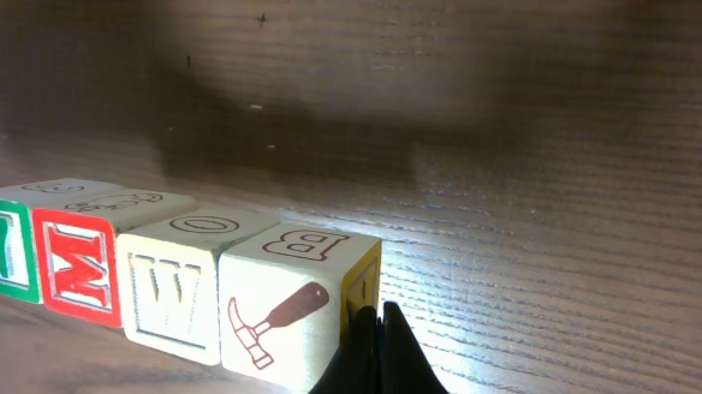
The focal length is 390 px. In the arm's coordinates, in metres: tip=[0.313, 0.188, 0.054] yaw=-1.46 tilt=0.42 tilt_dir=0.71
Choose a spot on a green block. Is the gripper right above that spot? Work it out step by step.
Green block: pixel (12, 262)
Where the gripper would land: (407, 268)
Offset right in the picture ≈ -0.107 m
Offset up in the picture ≈ 0.012 m
Picture right, in the arm's axes = (cos(yaw), sin(yaw)) = (cos(-1.46), sin(-1.46)) = (0.111, -0.994)
Picture up, in the arm's axes = (-sin(yaw), cos(yaw)) = (0.994, 0.111)
Move = offset right × picture right + offset up × picture up = -0.107 × (0.111, -0.994) + 0.012 × (0.994, 0.111) = (0.000, 0.108) m
Goal = tip + move = (0.313, 0.188) + (0.000, 0.108) = (0.313, 0.296) m
Length of the move = √(0.000² + 0.108²) = 0.108 m
Lined up (within 0.02 m)? 0.108 ≥ 0.02, so no
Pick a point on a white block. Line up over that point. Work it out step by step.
White block: pixel (170, 250)
Where the gripper would land: (407, 268)
Offset right in the picture ≈ -0.044 m
Offset up in the picture ≈ 0.022 m
Picture right, in the arm's axes = (cos(yaw), sin(yaw)) = (cos(-1.46), sin(-1.46)) = (0.111, -0.994)
Picture up, in the arm's axes = (-sin(yaw), cos(yaw)) = (0.994, 0.111)
Move = offset right × picture right + offset up × picture up = -0.044 × (0.111, -0.994) + 0.022 × (0.994, 0.111) = (0.017, 0.046) m
Goal = tip + move = (0.313, 0.188) + (0.017, 0.046) = (0.330, 0.234) m
Length of the move = √(0.017² + 0.046²) = 0.049 m
Already lined up (within 0.02 m)? 0.049 ≥ 0.02, so no
